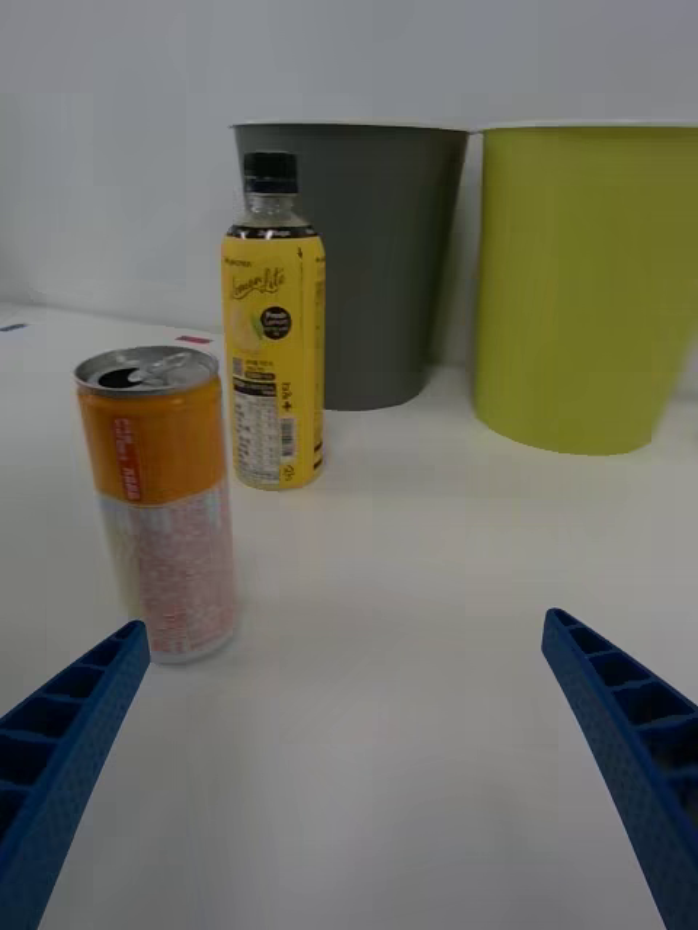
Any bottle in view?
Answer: Yes.
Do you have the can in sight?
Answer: Yes.
